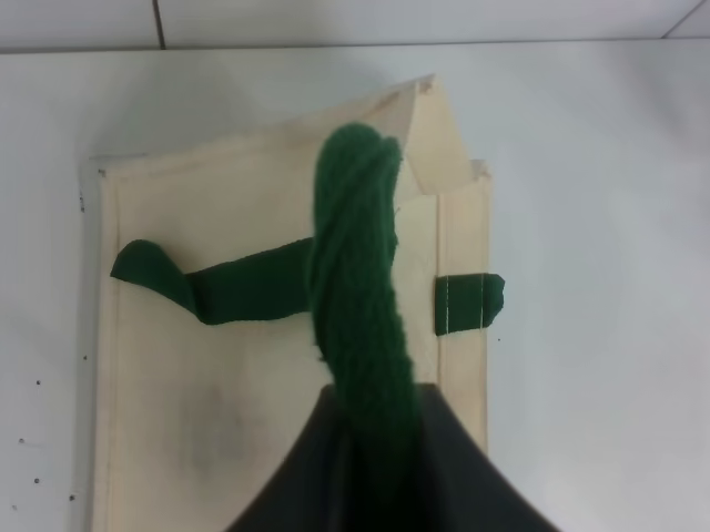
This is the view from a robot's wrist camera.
### How much distance separates the camera from the bag located at x=245, y=367?
41.7 cm.

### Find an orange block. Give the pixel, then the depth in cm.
There isn't an orange block in this view.

